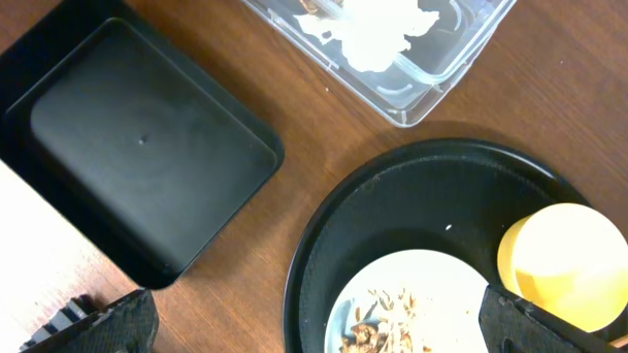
Is the plate at pixel column 427, row 274 leftward or rightward of the gripper? Reply in plain English. Answer: Hmm, right.
How far does the TCP still need to travel forward to reach the level of the yellow bowl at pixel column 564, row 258? Reply in plain English. Answer: About 0.213 m, forward only.
How far away from the fingertips is the round black tray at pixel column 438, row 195? Reply in plain English. Answer: 0.299 m in a straight line.
If the hand keeps moving straight where it points, how far until the fingertips are level with the plate at pixel column 427, row 274? Reply in plain English. Answer: Still 0.200 m.
Should you shift left or right to be lined up with the yellow bowl? Reply in plain English. Answer: I'm going with right.
